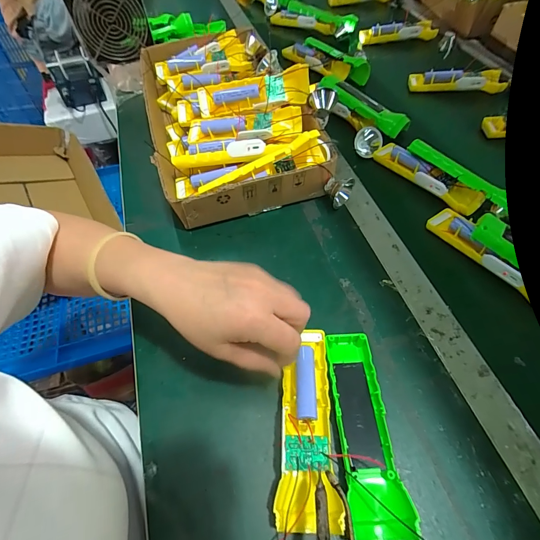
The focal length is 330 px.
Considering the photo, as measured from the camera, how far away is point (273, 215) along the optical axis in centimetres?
45.0

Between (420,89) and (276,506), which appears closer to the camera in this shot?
(276,506)

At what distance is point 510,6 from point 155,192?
76.4 centimetres

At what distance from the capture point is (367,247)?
16.14 inches

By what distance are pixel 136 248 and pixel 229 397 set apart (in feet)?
0.540

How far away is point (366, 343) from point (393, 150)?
313 millimetres

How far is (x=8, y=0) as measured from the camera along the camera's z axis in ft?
3.064

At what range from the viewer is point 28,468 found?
176 mm

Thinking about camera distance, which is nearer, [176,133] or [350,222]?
[350,222]

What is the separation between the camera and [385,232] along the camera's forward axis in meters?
0.427

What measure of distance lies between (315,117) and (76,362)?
0.532m

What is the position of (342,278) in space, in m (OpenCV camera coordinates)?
(0.087, 0.010, 0.391)

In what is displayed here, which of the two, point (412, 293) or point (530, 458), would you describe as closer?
point (530, 458)

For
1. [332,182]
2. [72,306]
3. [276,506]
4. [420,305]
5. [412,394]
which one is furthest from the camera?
[72,306]

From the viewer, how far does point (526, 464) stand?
0.916 ft

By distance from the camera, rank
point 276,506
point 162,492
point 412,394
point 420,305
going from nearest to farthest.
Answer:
point 276,506, point 162,492, point 412,394, point 420,305

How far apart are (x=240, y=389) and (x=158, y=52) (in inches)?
24.58

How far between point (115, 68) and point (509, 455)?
2.620ft

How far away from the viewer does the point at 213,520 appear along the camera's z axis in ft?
0.873

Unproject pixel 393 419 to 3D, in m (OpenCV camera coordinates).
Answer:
(0.114, 0.138, 0.304)

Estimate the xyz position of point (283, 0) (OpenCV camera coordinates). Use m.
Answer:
(0.035, -0.674, 0.821)

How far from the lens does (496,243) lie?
14.23 inches

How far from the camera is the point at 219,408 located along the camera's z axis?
0.313 metres
